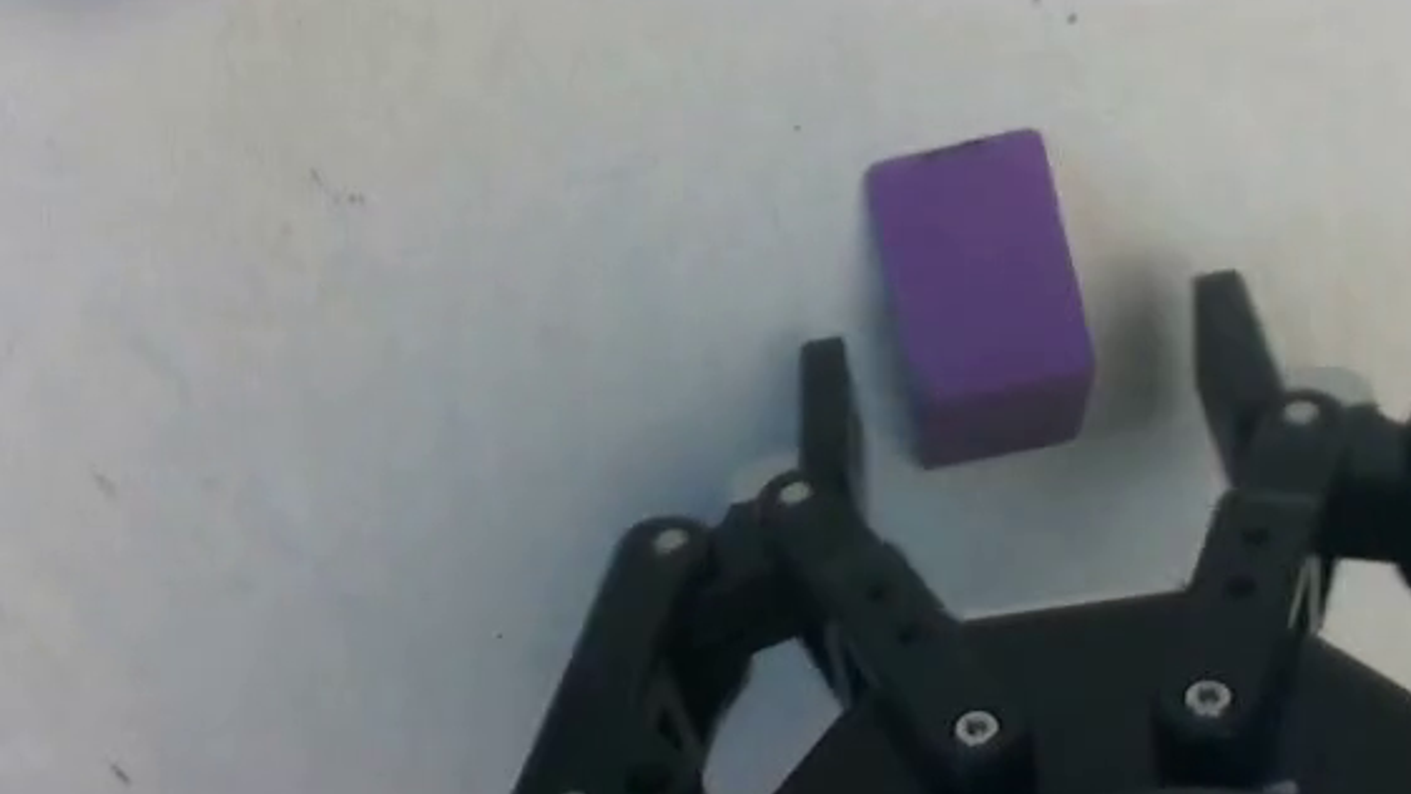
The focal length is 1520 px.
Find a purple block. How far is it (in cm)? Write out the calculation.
Pixel: (980, 272)
Edges: (956, 148), (1014, 448)
Size in the image = sqrt((1014 - 956)^2 + (448 - 148)^2) = 306 px
True size ≈ 5.2 cm
Distance from the camera = focal length * true size / size in the image = 1520 * 5.2 / 306 = 25.8 cm
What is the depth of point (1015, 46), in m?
0.24
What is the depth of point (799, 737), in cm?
31.8
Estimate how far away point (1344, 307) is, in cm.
27.0
